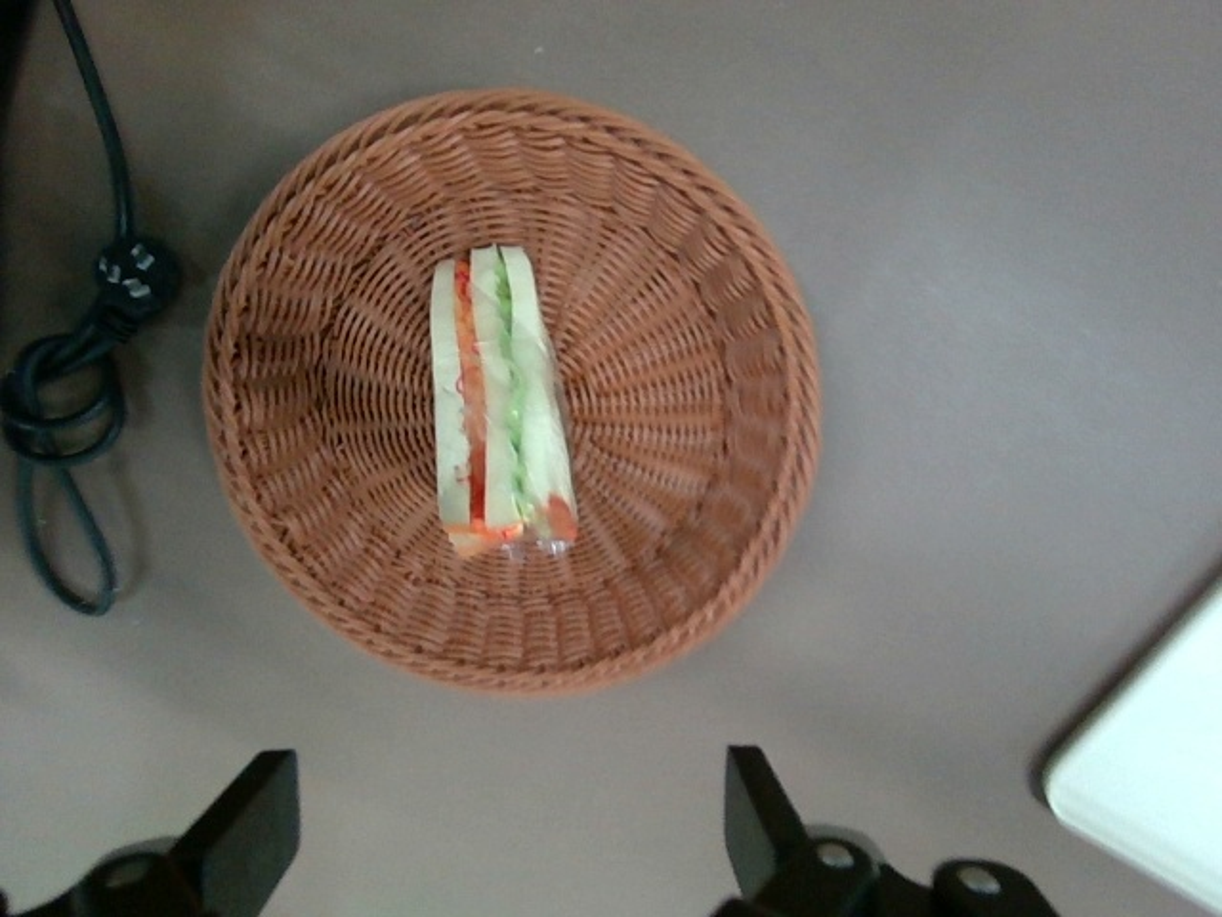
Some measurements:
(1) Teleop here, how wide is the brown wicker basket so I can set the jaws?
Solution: The true width of the brown wicker basket is 28.8 centimetres.
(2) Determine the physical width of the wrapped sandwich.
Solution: To fit around the wrapped sandwich, the fingers should spread 5.0 centimetres.
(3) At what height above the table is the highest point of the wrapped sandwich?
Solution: The top of the wrapped sandwich is 13.0 centimetres above the table.
